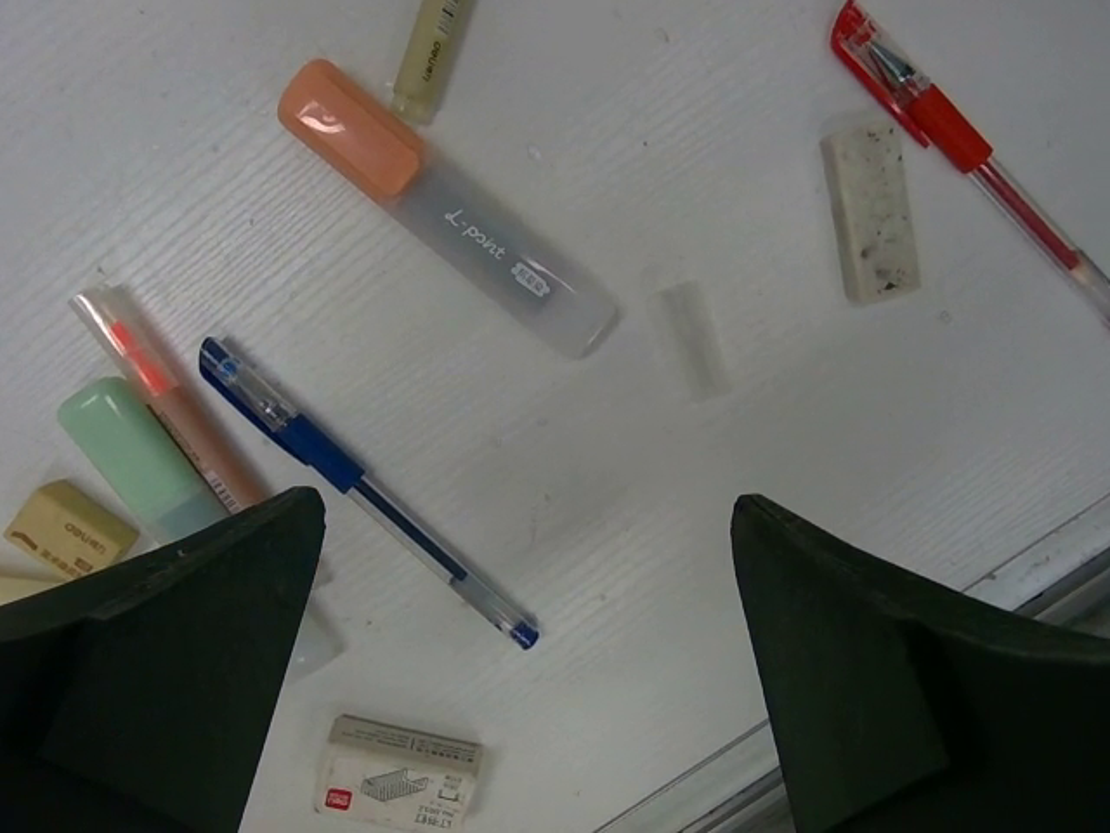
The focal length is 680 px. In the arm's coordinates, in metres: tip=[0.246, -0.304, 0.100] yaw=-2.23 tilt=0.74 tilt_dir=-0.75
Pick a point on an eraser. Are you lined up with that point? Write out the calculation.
Eraser: at (864, 169)
Spot straight below the gripper: (512, 440)
Gap right in the image ≈ 0.108 m
Gap up in the image ≈ 0.088 m
Image right, in the arm's axes = (cos(yaw), sin(yaw)) = (cos(-2.23), sin(-2.23)) = (-0.612, -0.790)
Image up, in the arm's axes = (-sin(yaw), cos(yaw)) = (0.790, -0.612)
Move = gap right · image right + gap up · image up = 0.108 · (-0.612, -0.790) + 0.088 · (0.790, -0.612) = (0.003, -0.139) m
New position = tip + move = (0.246, -0.304) + (0.003, -0.139) = (0.249, -0.443) m
Length of the move = √(0.003² + (-0.139)²) = 0.139 m
Lined up (within 0.02 m)? 0.139 ≥ 0.02, so no
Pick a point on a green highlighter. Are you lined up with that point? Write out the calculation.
Green highlighter: at (117, 432)
Spot straight below the gripper: (512, 440)
Gap right in the image ≈ -0.123 m
Gap up in the image ≈ 0.004 m
Image right, in the arm's axes = (cos(yaw), sin(yaw)) = (cos(-2.23), sin(-2.23)) = (-0.612, -0.790)
Image up, in the arm's axes = (-sin(yaw), cos(yaw)) = (0.790, -0.612)
Move = gap right · image right + gap up · image up = -0.123 · (-0.612, -0.790) + 0.004 · (0.790, -0.612) = (0.078, 0.095) m
New position = tip + move = (0.246, -0.304) + (0.078, 0.095) = (0.324, -0.209) m
Length of the move = √(0.078² + 0.095²) = 0.123 m
Lined up (within 0.02 m)? 0.123 ≥ 0.02, so no
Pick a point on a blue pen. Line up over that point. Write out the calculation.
Blue pen: at (226, 372)
Spot straight below the gripper: (512, 440)
Gap right in the image ≈ -0.091 m
Gap up in the image ≈ 0.023 m
Image right, in the arm's axes = (cos(yaw), sin(yaw)) = (cos(-2.23), sin(-2.23)) = (-0.612, -0.790)
Image up, in the arm's axes = (-sin(yaw), cos(yaw)) = (0.790, -0.612)
Move = gap right · image right + gap up · image up = -0.091 · (-0.612, -0.790) + 0.023 · (0.790, -0.612) = (0.074, 0.058) m
New position = tip + move = (0.246, -0.304) + (0.074, 0.058) = (0.320, -0.246) m
Length of the move = √(0.074² + 0.058²) = 0.094 m
Lined up already (within 0.02 m)? 0.094 ≥ 0.02, so no
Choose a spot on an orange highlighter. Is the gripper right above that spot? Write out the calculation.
Orange highlighter: at (325, 111)
Spot straight below the gripper: (512, 440)
Gap right in the image ≈ -0.055 m
Gap up in the image ≈ 0.099 m
Image right, in the arm's axes = (cos(yaw), sin(yaw)) = (cos(-2.23), sin(-2.23)) = (-0.612, -0.790)
Image up, in the arm's axes = (-sin(yaw), cos(yaw)) = (0.790, -0.612)
Move = gap right · image right + gap up · image up = -0.055 · (-0.612, -0.790) + 0.099 · (0.790, -0.612) = (0.112, -0.017) m
New position = tip + move = (0.246, -0.304) + (0.112, -0.017) = (0.358, -0.321) m
Length of the move = √(0.112² + (-0.017)²) = 0.113 m
Lined up (within 0.02 m)? 0.113 ≥ 0.02, so no
